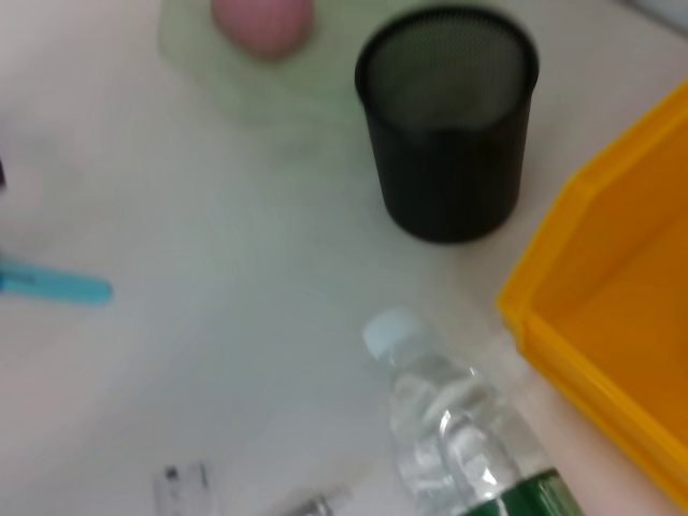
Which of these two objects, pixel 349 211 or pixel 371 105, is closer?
pixel 371 105

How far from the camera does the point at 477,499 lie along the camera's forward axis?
10.36 inches

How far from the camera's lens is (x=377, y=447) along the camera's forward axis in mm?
322

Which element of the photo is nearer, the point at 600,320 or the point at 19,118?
the point at 600,320

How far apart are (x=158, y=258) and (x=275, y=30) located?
0.541ft

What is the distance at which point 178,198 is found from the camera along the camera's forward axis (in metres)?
0.414

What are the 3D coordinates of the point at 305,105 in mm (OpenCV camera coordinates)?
(-30, -102, 432)

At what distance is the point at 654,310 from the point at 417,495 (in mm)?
153

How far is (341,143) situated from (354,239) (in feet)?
0.234

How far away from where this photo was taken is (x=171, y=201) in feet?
1.357

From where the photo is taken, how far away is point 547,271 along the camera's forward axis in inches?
10.59

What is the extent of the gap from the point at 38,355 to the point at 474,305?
248 mm

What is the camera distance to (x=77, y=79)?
0.481 meters

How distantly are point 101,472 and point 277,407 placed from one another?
0.313 ft

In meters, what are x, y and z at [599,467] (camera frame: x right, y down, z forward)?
(0.115, 0.096, 0.304)

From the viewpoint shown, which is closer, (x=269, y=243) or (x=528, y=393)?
(x=528, y=393)

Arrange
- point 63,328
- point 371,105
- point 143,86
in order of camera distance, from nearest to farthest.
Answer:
point 371,105, point 63,328, point 143,86

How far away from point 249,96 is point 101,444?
23.9 centimetres

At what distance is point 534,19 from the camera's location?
17.18 inches

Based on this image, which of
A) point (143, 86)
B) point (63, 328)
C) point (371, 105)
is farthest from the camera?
point (143, 86)

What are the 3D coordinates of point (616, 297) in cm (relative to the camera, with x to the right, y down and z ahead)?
(13.7, 1.9, 33.9)

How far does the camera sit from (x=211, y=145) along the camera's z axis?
0.430 meters

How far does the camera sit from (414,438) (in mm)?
294
